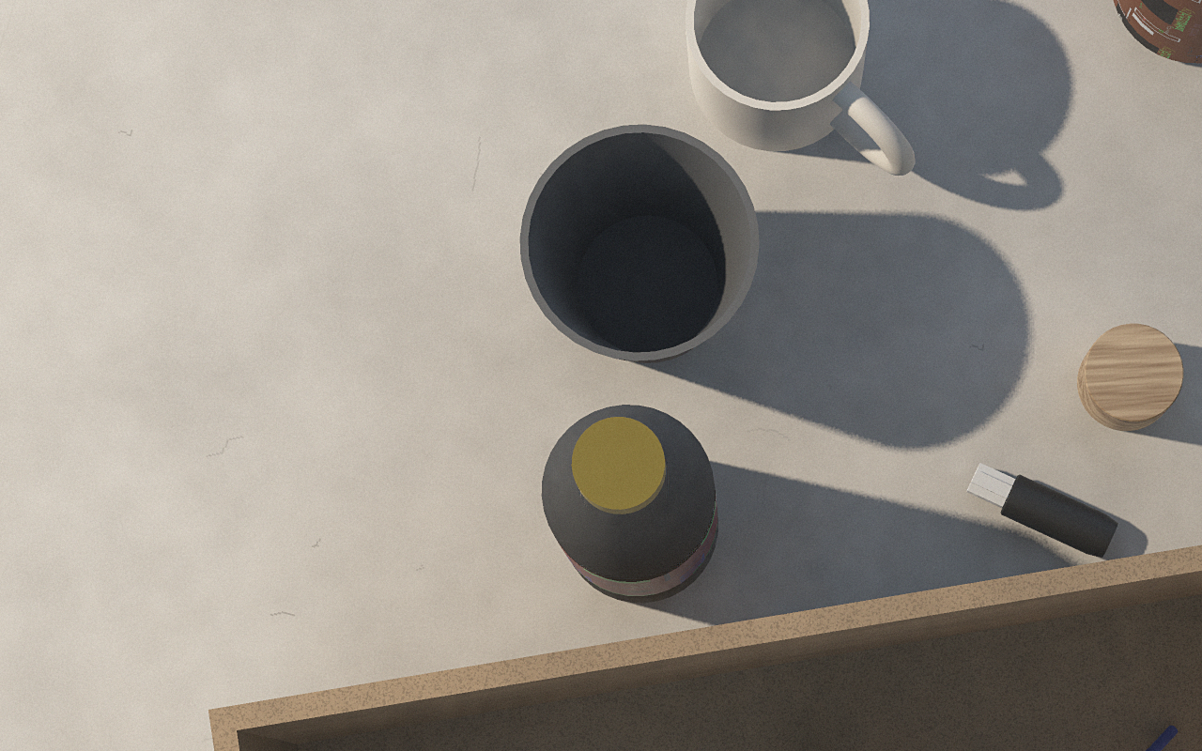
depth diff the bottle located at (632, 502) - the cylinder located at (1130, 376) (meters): -0.2
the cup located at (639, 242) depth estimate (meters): 1.4
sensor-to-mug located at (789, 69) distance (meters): 1.4
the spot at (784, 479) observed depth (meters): 1.4
